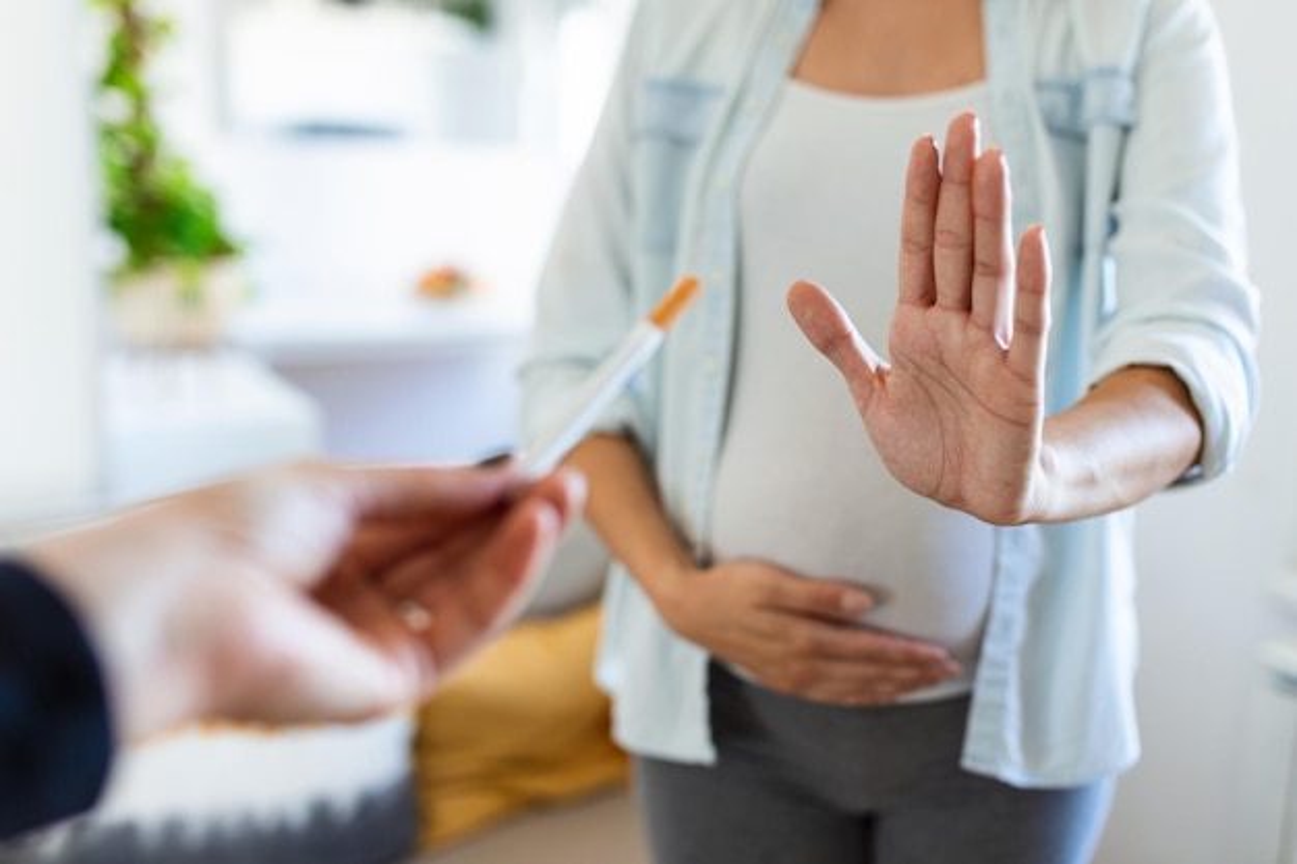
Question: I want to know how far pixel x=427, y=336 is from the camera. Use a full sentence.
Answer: The image puts pixel x=427, y=336 at a depth of 308 cm.

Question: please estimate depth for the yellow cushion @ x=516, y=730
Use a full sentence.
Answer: From where the picture was taken, the yellow cushion @ x=516, y=730 is about 214 cm away.

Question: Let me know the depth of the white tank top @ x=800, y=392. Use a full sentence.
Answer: The camera sees the white tank top @ x=800, y=392 at a depth of 112 cm.

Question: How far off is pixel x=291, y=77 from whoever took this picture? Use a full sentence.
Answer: Pixel x=291, y=77 has a depth from the camera of 312 cm.

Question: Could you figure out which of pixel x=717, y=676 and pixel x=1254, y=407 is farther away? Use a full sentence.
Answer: Of pixel x=717, y=676 and pixel x=1254, y=407, the one with the larger depth is pixel x=717, y=676.

